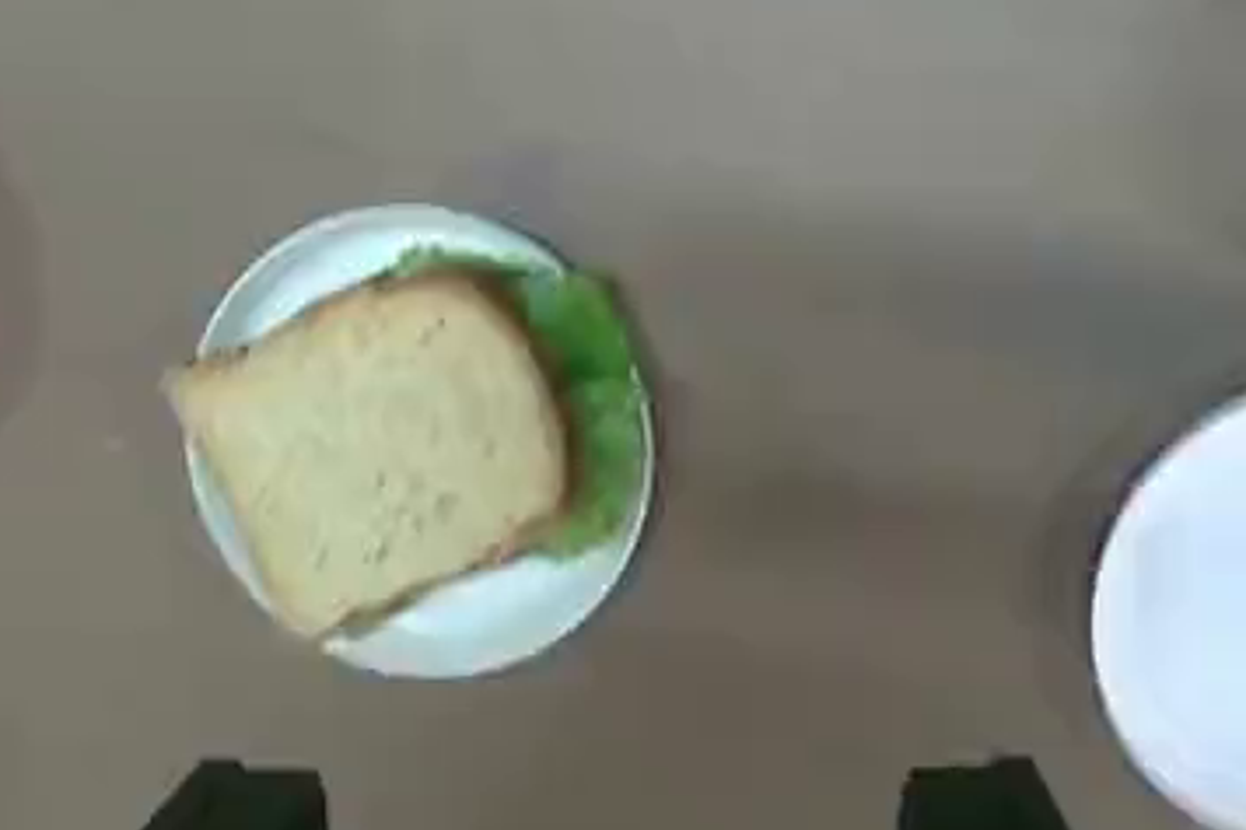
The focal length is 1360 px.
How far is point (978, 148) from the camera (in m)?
0.491
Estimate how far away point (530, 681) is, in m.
0.552
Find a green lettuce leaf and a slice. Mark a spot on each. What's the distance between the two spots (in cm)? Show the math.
Green lettuce leaf: at (568, 309), depth ≈ 48.8 cm
Slice: at (383, 443), depth ≈ 47.0 cm
Difference in the image plane ≈ 7.8 cm
Depth difference = 48.8 - 47.0 = 1.8 cm
Distance = √(difference in the image plane² + depth difference²) = √(7.8² + 1.8²) = 8.0 cm
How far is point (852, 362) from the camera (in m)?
0.512
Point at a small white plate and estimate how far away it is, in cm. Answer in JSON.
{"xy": [498, 618], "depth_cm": 53.6}
